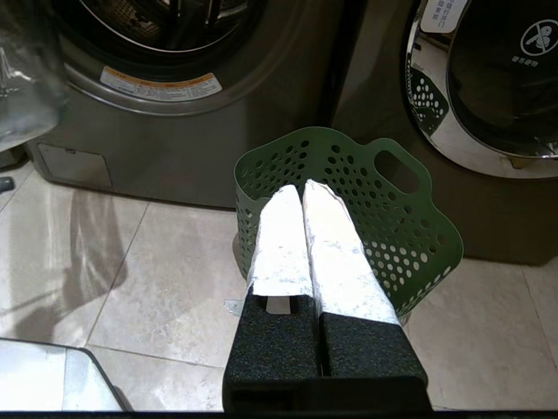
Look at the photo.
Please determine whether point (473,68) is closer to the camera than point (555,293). Yep
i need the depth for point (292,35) 25.3 in
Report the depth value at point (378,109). 27.7 in
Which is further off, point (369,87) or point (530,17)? Point (369,87)
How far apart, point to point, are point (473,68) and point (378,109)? 6.5 in
